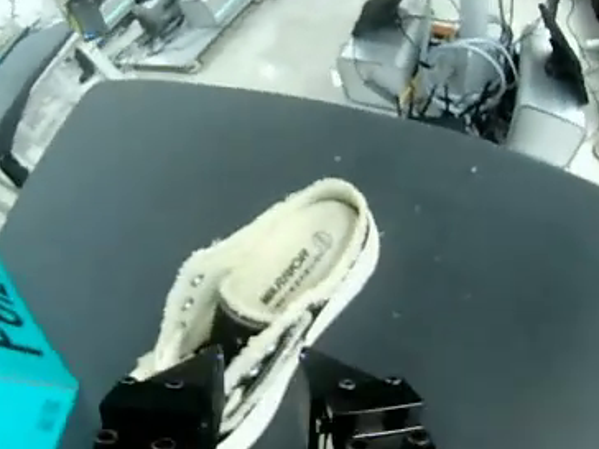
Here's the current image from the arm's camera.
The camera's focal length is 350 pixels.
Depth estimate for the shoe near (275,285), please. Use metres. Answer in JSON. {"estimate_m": 0.254}
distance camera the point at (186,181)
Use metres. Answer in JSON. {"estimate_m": 0.361}
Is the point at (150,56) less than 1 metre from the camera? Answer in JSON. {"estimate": false}
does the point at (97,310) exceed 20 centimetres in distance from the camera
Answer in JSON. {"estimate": true}
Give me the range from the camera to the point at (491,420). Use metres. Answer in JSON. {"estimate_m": 0.191}
